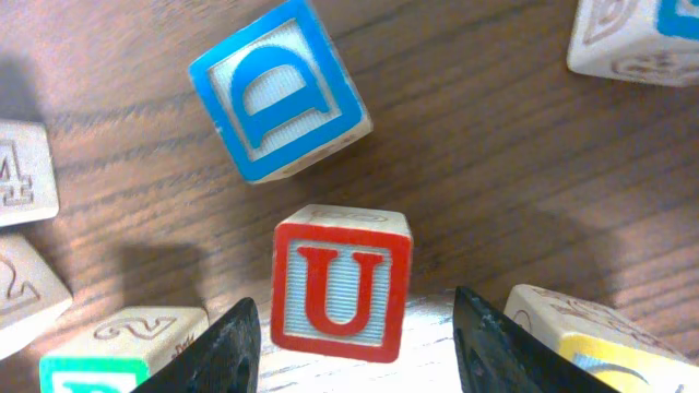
(1) Give the depth of point (161,166) relative to the camera.
Solution: 4 inches
(2) how far point (525,202) from point (180,46)
Solution: 4 inches
(3) What's the distance from my viewpoint to point (525,202)?
Solution: 4 inches
(4) Judging from the image, how far is point (426,248) from point (172,121)?
Solution: 3 inches
(5) what's the real distance point (511,283) to point (161,166)
Solution: 4 inches
(6) Checking: how far is point (426,248) from my camera right now?
Solution: 4 inches
